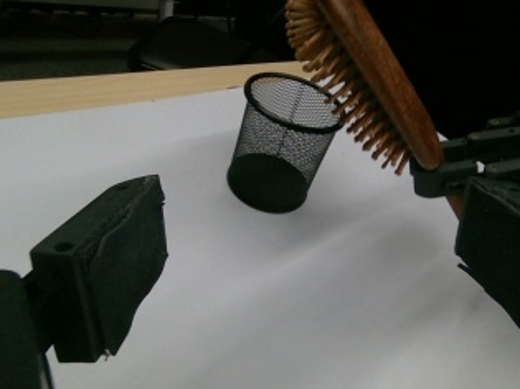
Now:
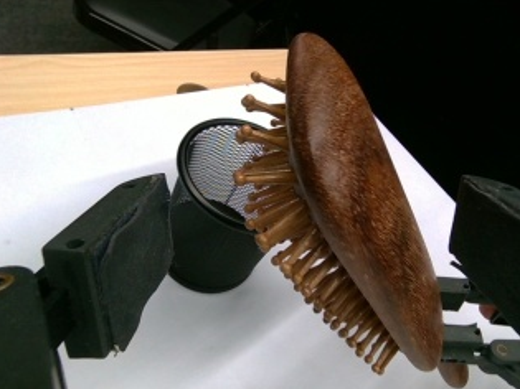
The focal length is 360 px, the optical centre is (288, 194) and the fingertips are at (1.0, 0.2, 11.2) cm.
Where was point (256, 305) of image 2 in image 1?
[315, 222]
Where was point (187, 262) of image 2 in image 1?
[252, 190]
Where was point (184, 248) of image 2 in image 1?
[248, 180]
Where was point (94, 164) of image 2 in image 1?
[175, 132]
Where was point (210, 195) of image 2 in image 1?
[263, 148]
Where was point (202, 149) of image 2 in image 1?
[260, 95]
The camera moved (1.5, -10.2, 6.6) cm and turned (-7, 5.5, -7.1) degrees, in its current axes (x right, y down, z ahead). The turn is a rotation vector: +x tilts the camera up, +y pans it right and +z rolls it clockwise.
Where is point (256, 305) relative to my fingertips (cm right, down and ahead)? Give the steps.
Match in image 1: (315, 222)
Lens distortion: small
Without the rotation = (315, 222) rotated by (7, -5.5, 7.1) degrees = (279, 179)
Shift in y = 179 - 305 = -126 px
Pixels from centre = 179 - 194 = -15 px
Depth = (focal length * move down - pixels from centre * move ahead) / shift = (360 * (-10.2) - (-15) * 6.6) / (-126) = (-3672 - (-99)) / (-126) = -3573 / (-126) = 28.4 cm
Right of the camera = (x - centre x) * depth / focal length = (256 - 288) * 28.4 / 360 = -2.5 cm
Down from the camera = (y - centre y) * depth / focal length = (305 - 194) * 28.4 / 360 = 8.8 cm
Offset = (right, down, depth) - fingertips = (-2.5, 8.8, 28.4) - (1.0, 0.2, 11.2) = (-3.5, 8.6, 17.2) cm
Would closing now pinch that exact spot? no
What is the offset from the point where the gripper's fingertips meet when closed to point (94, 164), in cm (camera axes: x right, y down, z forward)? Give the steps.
Match in image 1: (175, 132)
Lens distortion: small
Without the rotation = (175, 132) rotated by (7, -5.5, 7.1) degrees = (143, 66)
Shift in y = 66 - 164 = -98 px
Pixels from centre = 66 - 194 = -128 px
Depth = (focal length * move down - pixels from centre * move ahead) / shift = (360 * (-10.2) - (-128) * 6.6) / (-98) = (-3672 - (-844.8)) / (-98) = -2827.2 / (-98) = 28.8 cm
Right of the camera: about -15.7 cm
Down from the camera: about -2.5 cm
Offset = (right, down, depth) - fingertips = (-15.7, -2.5, 28.8) - (1.0, 0.2, 11.2) = (-16.7, -2.7, 17.6) cm
Would closing now pinch that exact spot? no
